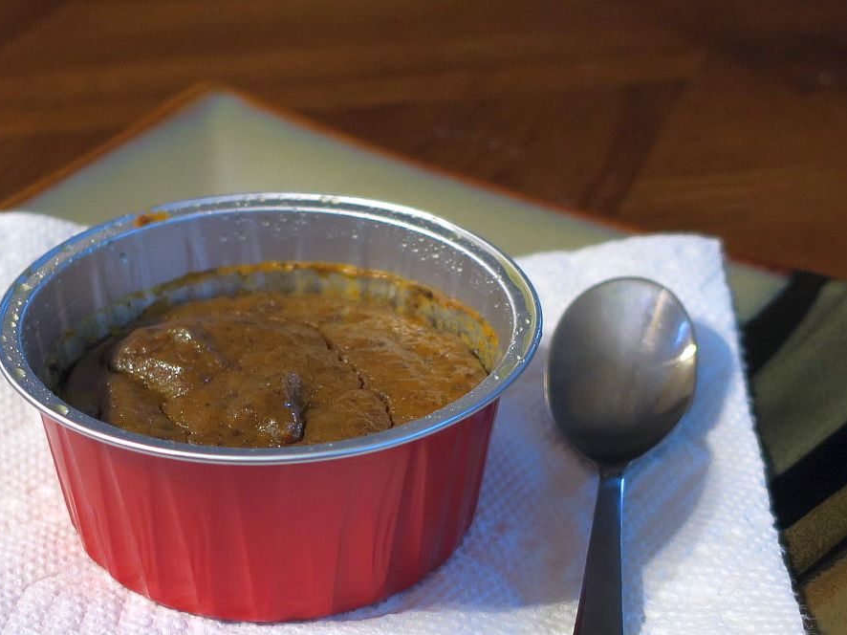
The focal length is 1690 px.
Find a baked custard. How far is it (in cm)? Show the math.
Pixel: (278, 367)
Edge pixels: (57, 390), (489, 343)
Size in pixels = sqrt((489 - 57)**2 + (390 - 343)**2) = 435 px
True size ~ 6.9 cm
Depth = focal length * true size / size in pixels = 1690 * 6.9 / 435 = 26.8 cm
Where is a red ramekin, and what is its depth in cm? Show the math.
Pixel: (289, 489)
Edge pixels: (7, 377), (485, 445)
Size in pixels = sqrt((485 - 7)**2 + (445 - 377)**2) = 483 px
True size ~ 7.2 cm
Depth = focal length * true size / size in pixels = 1690 * 7.2 / 483 = 25.2 cm
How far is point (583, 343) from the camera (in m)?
0.291
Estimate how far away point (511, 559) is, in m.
0.265
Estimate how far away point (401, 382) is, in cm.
26.6
